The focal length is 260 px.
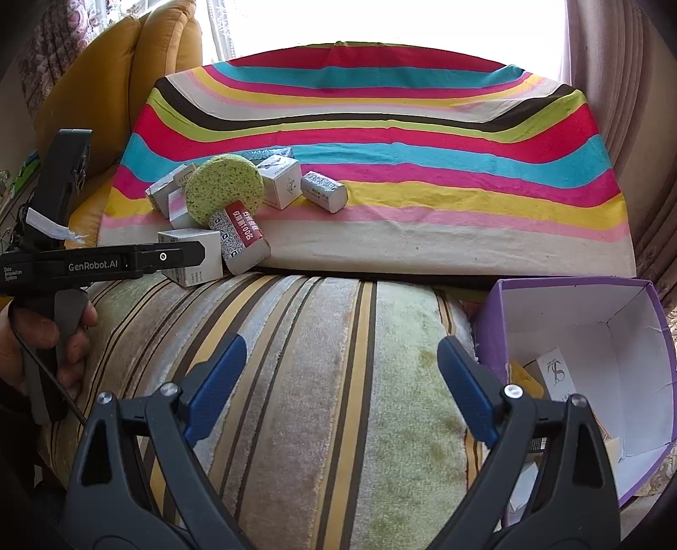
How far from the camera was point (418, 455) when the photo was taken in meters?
0.089

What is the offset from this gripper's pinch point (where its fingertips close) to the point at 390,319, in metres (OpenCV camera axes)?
(0.029, -0.002, 0.031)

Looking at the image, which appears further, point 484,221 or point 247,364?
point 484,221

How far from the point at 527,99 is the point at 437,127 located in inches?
8.89

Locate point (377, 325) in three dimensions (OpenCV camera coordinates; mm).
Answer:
(21, 37, 155)

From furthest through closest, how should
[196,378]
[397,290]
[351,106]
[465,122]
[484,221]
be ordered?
[351,106] → [465,122] → [484,221] → [397,290] → [196,378]

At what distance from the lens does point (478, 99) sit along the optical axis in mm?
459

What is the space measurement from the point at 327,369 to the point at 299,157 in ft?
0.986

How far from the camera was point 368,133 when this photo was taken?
38.1cm

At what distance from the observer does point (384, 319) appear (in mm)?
160

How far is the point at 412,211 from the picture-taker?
25.4 centimetres

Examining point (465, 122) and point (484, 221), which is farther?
point (465, 122)

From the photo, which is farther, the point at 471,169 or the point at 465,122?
the point at 465,122

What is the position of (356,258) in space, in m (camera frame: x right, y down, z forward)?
(0.013, -0.006, 0.225)

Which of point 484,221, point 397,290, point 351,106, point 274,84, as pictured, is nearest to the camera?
point 397,290

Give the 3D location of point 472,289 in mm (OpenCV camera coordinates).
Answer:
(121, 22, 220)

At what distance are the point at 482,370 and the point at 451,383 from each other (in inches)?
0.64

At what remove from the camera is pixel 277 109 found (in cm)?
50.9

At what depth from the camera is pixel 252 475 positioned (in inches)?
3.15

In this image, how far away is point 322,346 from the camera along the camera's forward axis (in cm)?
13.6

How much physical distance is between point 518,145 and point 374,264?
394 millimetres

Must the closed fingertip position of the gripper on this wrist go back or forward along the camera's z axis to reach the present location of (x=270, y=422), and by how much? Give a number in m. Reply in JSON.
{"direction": "back", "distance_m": 0.030}

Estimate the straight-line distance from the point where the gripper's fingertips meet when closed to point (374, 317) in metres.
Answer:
0.037

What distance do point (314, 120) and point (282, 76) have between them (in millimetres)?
277

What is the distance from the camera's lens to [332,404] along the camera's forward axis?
108 millimetres

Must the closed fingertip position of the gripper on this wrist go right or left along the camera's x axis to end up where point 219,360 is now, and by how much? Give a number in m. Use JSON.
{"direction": "left", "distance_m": 0.046}

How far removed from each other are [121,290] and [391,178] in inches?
12.42
